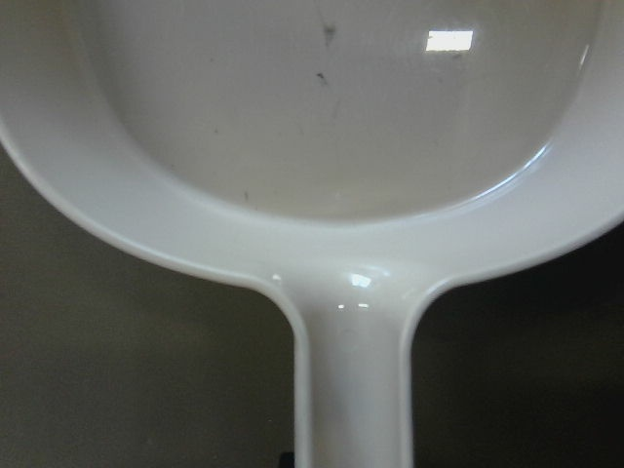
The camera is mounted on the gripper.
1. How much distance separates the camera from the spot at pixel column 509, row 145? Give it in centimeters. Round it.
17
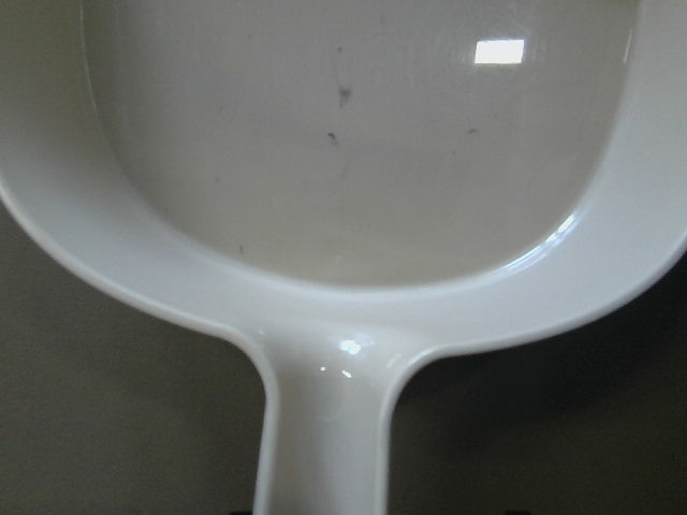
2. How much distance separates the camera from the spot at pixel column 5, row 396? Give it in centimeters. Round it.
17
